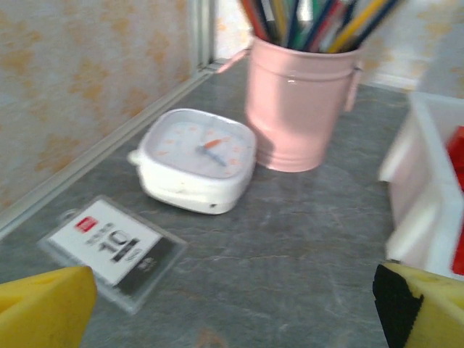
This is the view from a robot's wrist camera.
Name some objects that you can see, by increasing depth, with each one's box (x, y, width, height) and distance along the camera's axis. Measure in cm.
1. white plastic bin: [379, 92, 85, 189], 17.6 cm
2. colored pencil: [328, 0, 60, 54], 19.0 cm
3. colored pencil: [295, 0, 43, 51], 19.3 cm
4. colored pencil: [283, 0, 16, 48], 19.6 cm
5. red object: [75, 217, 23, 16], 21.0 cm
6. colored pencil: [347, 0, 53, 51], 21.2 cm
7. colored pencil: [241, 0, 29, 41], 21.3 cm
8. colored pencil: [270, 0, 17, 38], 22.0 cm
9. white alarm clock: [128, 109, 128, 106], 23.3 cm
10. pink metal bucket: [246, 38, 114, 134], 23.3 cm
11. red object: [447, 126, 17, 44], 23.4 cm

